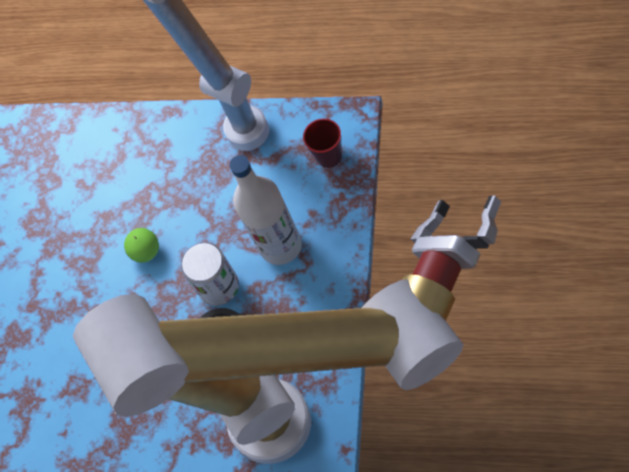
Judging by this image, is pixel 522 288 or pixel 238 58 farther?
pixel 238 58

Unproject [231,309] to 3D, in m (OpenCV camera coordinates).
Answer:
(-0.142, 0.125, 1.910)

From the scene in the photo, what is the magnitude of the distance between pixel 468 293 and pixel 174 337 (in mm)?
1399

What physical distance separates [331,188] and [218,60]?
0.322 metres

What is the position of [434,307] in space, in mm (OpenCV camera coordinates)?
(160, 95, 1485)

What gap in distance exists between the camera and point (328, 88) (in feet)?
9.680

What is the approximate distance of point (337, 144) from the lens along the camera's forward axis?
191.8 centimetres

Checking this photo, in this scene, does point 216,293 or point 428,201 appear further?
point 428,201

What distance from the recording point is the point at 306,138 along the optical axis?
1944mm

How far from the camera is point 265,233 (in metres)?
1.811

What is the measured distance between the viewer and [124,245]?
6.393ft

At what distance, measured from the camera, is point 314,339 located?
1415 millimetres

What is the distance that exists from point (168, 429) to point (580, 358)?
1.091 metres

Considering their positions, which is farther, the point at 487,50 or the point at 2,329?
the point at 487,50

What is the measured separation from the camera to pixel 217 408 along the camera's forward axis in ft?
5.064

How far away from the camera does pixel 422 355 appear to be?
1440 mm

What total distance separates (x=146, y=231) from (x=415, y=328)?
66.0 cm

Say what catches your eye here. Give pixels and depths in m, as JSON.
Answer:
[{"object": "bottle", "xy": [264, 214], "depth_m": 1.759}, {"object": "cup", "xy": [323, 142], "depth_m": 1.995}]
